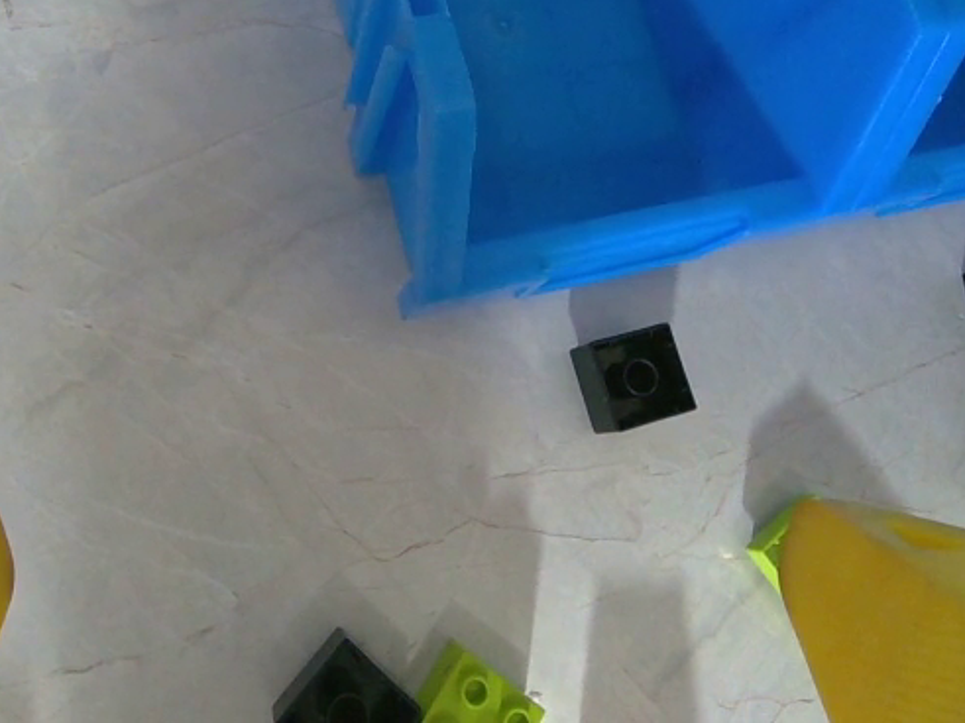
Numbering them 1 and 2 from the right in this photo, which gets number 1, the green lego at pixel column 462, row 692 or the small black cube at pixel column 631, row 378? the small black cube
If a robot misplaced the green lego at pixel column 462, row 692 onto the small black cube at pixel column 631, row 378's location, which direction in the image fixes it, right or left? left
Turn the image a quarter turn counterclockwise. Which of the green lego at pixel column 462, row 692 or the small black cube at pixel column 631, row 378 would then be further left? the small black cube
